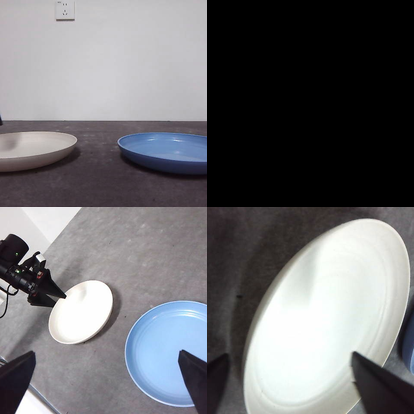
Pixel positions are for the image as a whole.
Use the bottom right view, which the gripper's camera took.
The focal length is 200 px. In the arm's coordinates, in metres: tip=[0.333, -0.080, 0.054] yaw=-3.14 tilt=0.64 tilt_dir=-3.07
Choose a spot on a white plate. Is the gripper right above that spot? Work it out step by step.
White plate: pixel (331, 319)
Spot straight below the gripper: (270, 342)
Offset right in the picture ≈ 0.067 m
Offset up in the picture ≈ 0.001 m
Picture right, in the arm's axes = (cos(yaw), sin(yaw)) = (cos(-3.14), sin(-3.14)) = (-1.000, -0.002)
Picture up, in the arm's axes = (-sin(yaw), cos(yaw)) = (0.002, -1.000)
Move = offset right × picture right + offset up × picture up = 0.067 × (-1.000, -0.002) + 0.001 × (0.002, -1.000) = (-0.067, -0.001) m
New position = tip + move = (0.333, -0.080) + (-0.067, -0.001) = (0.266, -0.081) m
Distance to move = √((-0.067)² + (-0.001)²) = 0.067 m
Lined up (within 0.02 m)? 0.067 ≥ 0.02, so no
